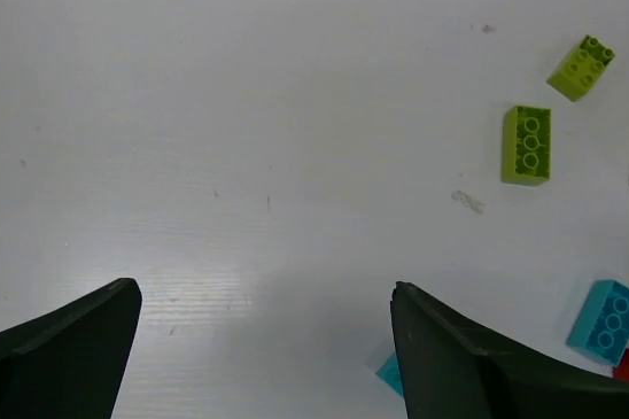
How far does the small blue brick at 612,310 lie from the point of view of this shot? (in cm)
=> 36.3 centimeters or so.
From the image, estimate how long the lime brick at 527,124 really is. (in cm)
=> Roughly 6.8 centimeters.
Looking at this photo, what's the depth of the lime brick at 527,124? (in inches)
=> That's 15.4 inches.
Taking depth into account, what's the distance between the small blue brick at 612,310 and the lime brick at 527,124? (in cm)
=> Approximately 17.0 centimeters.
